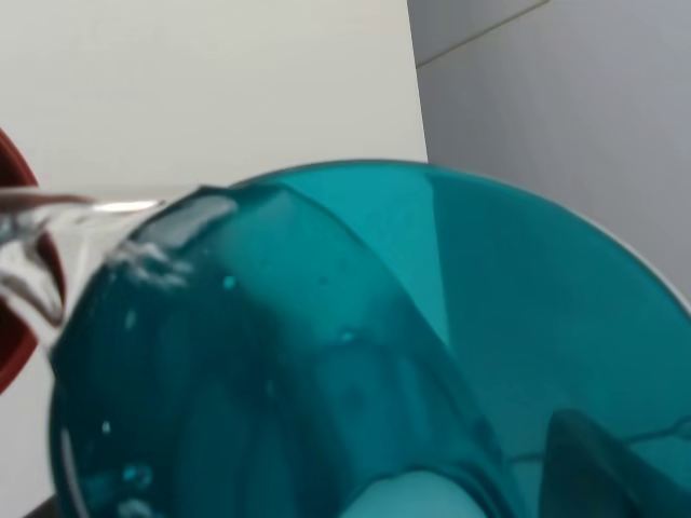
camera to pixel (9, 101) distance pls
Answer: 240 mm
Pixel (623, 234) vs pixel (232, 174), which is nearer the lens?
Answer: Pixel (232, 174)
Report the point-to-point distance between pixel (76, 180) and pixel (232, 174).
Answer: 79 mm
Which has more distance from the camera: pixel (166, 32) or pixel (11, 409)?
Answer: Pixel (166, 32)
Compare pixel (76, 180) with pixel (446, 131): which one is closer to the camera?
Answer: Pixel (76, 180)
